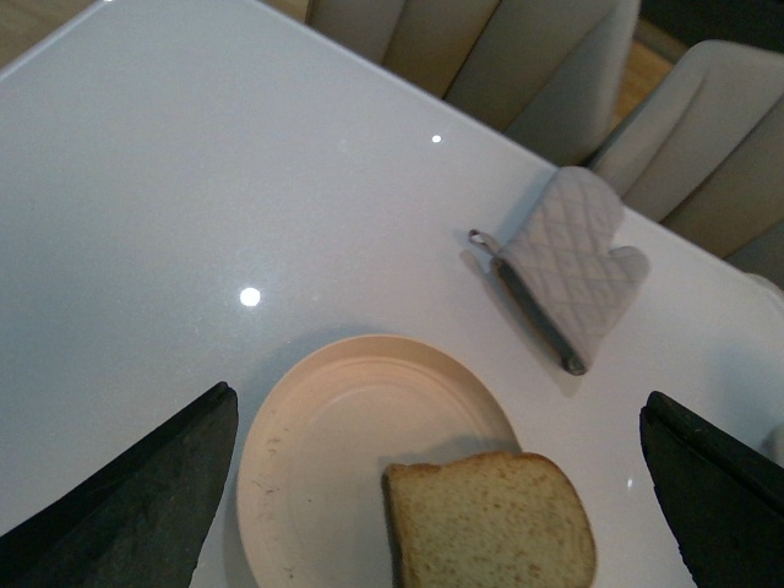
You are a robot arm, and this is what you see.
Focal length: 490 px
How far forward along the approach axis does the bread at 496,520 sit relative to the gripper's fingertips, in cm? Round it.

Something like 14 centimetres.

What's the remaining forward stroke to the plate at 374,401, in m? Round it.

Looks like 0.22 metres.

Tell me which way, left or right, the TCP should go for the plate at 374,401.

The answer is left.

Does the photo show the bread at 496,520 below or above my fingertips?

In the photo, the bread at 496,520 is below the fingertips.

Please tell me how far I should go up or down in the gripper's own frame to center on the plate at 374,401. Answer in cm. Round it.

The gripper's vertical error to the plate at 374,401, expressed in its own frame, is 20 centimetres down.

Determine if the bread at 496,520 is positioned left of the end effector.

No

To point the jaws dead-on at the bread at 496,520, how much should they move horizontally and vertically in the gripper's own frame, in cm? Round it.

The gripper should go 6 centimetres to the right and 23 centimetres down.

